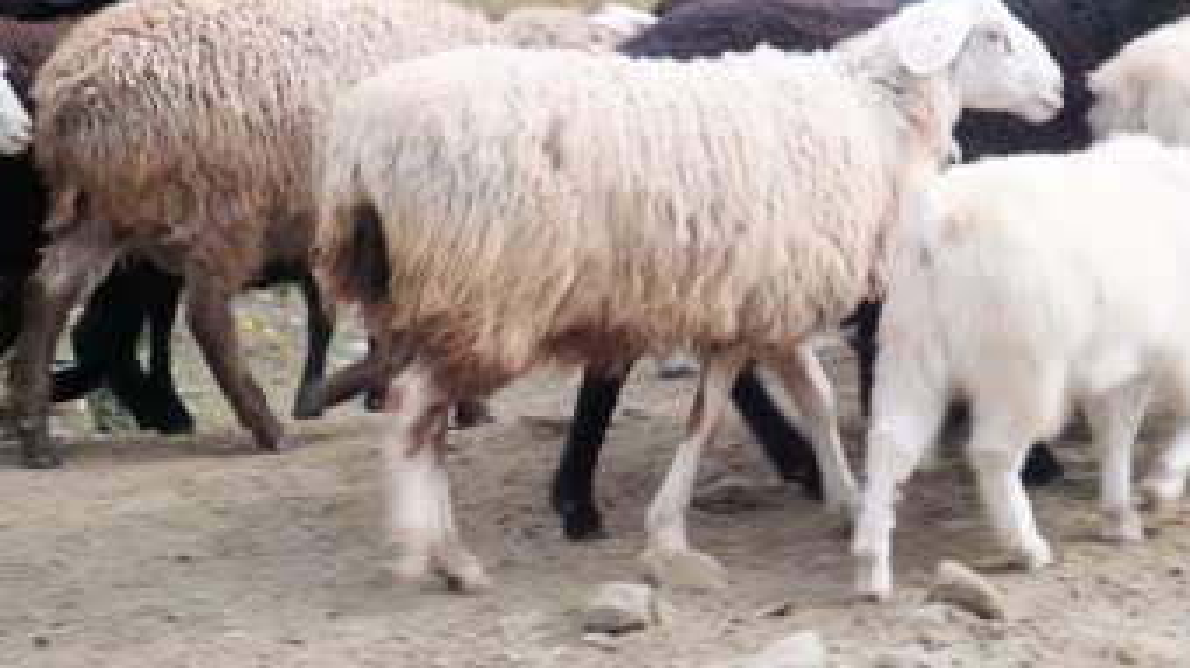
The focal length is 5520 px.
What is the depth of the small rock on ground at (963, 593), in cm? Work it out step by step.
Edges: (930, 581), (1008, 610)
Real span ≈ 18.8 cm
Span in the image = √((1008 − 930)² + (610 − 581)²) = 83 px
Distance = focal length × real span / span in the image = 5520 × 18.8 / 83 = 1250.3 cm
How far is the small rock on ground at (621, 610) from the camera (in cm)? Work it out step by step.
Edges: (581, 608), (661, 608)
Real span ≈ 18.2 cm
Span in the image = 661 − 581 = 80 px
Distance = focal length × real span / span in the image = 5520 × 18.2 / 80 = 1255.8 cm
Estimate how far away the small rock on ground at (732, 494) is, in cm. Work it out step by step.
Edges: (694, 494), (783, 493)
Real span ≈ 24.7 cm
Span in the image = √((783 − 694)² + (494 − 493)²) = 89 px
Distance = focal length × real span / span in the image = 5520 × 24.7 / 89 = 1532.0 cm
